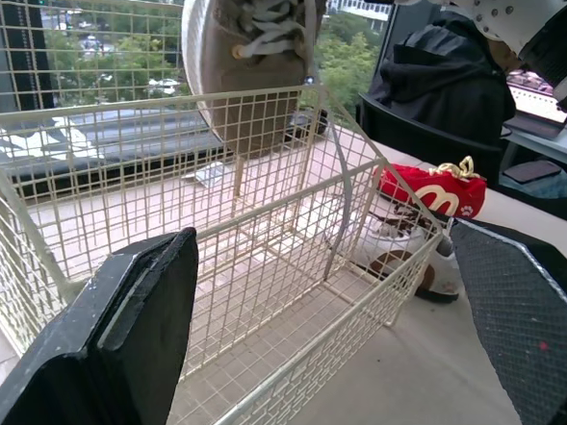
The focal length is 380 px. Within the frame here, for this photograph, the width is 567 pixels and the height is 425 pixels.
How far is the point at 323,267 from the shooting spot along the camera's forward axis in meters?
0.397

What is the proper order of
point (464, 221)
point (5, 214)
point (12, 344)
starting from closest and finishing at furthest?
point (464, 221) → point (5, 214) → point (12, 344)

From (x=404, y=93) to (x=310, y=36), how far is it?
0.735 meters

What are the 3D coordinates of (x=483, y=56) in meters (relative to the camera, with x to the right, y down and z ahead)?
(0.471, -0.367, 0.885)

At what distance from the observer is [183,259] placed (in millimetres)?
86

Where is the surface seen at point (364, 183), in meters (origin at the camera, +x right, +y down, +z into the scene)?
(0.070, -0.025, 0.328)

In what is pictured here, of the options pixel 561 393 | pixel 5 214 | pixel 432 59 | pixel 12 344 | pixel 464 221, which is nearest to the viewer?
pixel 561 393

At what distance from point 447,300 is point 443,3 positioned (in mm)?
280

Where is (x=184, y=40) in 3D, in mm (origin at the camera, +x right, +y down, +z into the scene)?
(-67, -118, 260)

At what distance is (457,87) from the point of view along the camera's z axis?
0.864 meters

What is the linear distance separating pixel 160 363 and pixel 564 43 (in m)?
0.345

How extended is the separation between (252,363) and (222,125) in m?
0.180

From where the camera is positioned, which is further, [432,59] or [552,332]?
[432,59]

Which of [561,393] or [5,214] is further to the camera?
[5,214]

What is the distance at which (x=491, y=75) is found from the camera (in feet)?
2.812

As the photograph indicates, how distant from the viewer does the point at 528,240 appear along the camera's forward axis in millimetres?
76

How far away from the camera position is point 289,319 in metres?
0.332

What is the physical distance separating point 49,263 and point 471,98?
0.920 meters

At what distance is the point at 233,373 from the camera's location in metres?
0.276

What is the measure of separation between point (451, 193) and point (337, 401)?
344 mm

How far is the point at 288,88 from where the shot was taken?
28.2cm

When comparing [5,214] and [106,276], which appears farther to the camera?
[5,214]

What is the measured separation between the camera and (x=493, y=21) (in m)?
0.308
